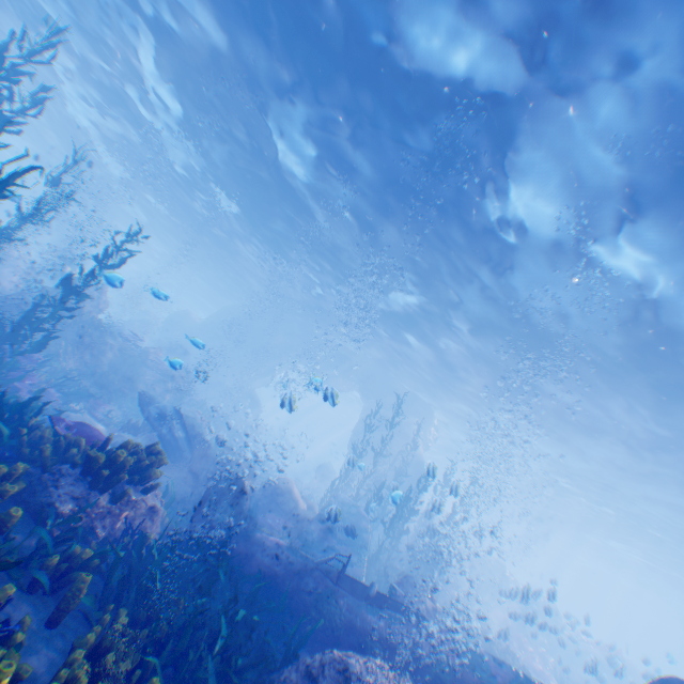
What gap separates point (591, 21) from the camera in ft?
21.5

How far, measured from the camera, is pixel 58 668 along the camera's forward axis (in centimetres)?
374

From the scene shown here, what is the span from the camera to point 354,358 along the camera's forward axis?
3145 centimetres

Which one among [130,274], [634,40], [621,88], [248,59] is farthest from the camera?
[130,274]

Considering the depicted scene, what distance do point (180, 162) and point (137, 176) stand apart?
311 inches

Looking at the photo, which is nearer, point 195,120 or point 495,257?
point 495,257

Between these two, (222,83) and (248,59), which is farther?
(222,83)

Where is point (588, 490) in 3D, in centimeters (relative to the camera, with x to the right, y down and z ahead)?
(2030, 1220, 2819)

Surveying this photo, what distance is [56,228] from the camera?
4972 centimetres

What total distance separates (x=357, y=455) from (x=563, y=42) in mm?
17529

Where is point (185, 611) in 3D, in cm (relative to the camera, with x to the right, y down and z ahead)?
(-210, 362, 459)

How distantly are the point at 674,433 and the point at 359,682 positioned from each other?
18777 mm

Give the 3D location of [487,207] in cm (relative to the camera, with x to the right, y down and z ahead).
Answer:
(477, -439, 1119)

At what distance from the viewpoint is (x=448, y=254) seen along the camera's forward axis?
14055mm

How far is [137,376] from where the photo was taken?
18.0 m

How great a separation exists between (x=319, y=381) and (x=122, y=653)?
7023 millimetres

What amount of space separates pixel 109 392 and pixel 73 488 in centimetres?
1220

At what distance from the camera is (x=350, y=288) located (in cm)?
2138

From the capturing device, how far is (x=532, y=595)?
14281 mm

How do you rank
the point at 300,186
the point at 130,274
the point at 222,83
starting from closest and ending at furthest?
the point at 222,83 < the point at 300,186 < the point at 130,274

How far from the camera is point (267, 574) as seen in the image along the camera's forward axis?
7270 mm

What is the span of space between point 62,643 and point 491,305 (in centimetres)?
1585

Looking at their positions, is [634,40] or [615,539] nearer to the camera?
[634,40]
